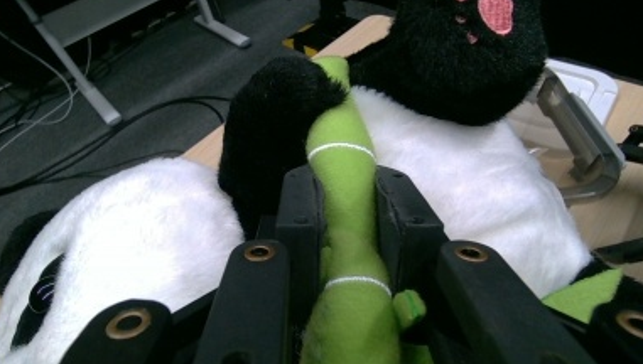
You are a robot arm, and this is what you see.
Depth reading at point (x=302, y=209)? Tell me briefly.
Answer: Along the camera's viewing axis, point (x=302, y=209) is 0.08 m out.
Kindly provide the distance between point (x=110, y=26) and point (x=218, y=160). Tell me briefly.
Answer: The vector from point (x=110, y=26) to point (x=218, y=160) has a length of 2.04 m.
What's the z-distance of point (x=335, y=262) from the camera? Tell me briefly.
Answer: From the viewpoint of this photo, point (x=335, y=262) is 0.08 m away.
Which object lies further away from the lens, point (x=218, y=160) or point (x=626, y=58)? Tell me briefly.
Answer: Between point (x=218, y=160) and point (x=626, y=58), the greater distance from the camera belongs to point (x=626, y=58).
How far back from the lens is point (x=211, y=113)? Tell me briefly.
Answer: Along the camera's viewing axis, point (x=211, y=113) is 1.58 m out.
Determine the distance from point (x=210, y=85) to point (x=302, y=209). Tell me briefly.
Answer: The distance separating point (x=210, y=85) and point (x=302, y=209) is roughly 1.79 m.
